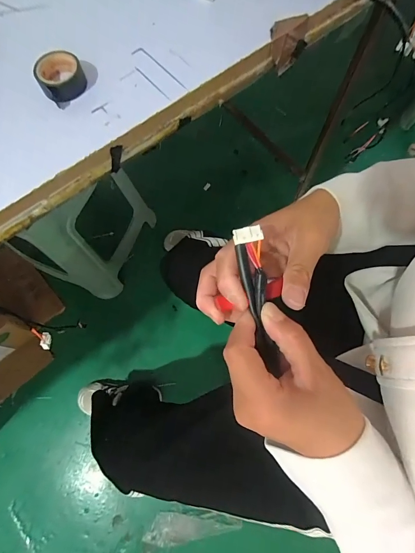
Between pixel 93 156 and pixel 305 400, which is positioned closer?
pixel 305 400

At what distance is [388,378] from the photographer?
0.240 metres

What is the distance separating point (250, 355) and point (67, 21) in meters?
0.567

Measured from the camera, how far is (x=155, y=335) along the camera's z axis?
1.014 m

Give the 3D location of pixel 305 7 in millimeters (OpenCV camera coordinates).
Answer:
(110, -301, 355)

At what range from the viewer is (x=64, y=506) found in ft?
2.874

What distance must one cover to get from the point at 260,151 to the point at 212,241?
1.970ft

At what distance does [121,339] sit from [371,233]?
864 mm

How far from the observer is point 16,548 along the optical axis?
85.2 cm

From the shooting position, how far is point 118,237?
3.739 feet

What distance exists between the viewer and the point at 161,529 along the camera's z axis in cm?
86.4

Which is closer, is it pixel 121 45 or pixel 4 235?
pixel 4 235

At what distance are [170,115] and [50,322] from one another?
96.4 centimetres

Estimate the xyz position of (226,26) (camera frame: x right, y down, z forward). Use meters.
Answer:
(0.024, -0.313, 0.397)

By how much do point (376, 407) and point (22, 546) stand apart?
104.0 cm

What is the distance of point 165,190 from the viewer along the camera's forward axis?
3.821ft

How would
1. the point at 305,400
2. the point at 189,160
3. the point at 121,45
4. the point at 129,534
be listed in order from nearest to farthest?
the point at 305,400 < the point at 121,45 < the point at 129,534 < the point at 189,160

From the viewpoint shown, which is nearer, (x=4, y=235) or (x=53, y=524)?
(x=4, y=235)

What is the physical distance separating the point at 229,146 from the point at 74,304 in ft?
2.413

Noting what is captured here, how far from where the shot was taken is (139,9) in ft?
1.365

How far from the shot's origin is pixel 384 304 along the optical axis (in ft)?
1.211

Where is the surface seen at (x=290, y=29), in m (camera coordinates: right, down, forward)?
(0.084, -0.251, 0.323)

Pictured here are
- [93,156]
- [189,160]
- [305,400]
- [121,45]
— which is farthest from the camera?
[189,160]
